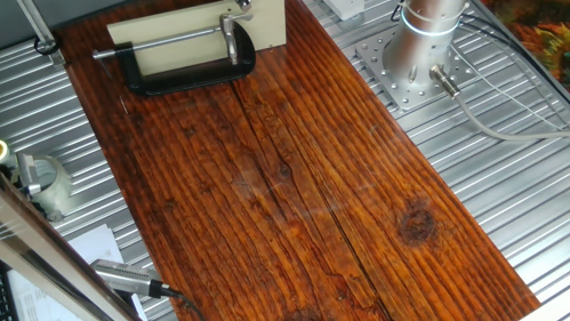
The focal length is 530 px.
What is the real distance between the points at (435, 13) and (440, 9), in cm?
1.2
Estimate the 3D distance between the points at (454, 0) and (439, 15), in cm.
4.3
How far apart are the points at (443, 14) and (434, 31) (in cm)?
5.2
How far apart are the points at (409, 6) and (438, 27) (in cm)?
7.4
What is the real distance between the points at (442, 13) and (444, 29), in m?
0.053
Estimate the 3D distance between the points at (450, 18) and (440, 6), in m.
0.051
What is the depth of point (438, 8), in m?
1.042
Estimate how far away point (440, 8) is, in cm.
104.1
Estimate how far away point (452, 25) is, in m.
1.102
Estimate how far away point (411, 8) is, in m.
1.082
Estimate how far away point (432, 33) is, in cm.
110.3
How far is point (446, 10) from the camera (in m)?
1.047
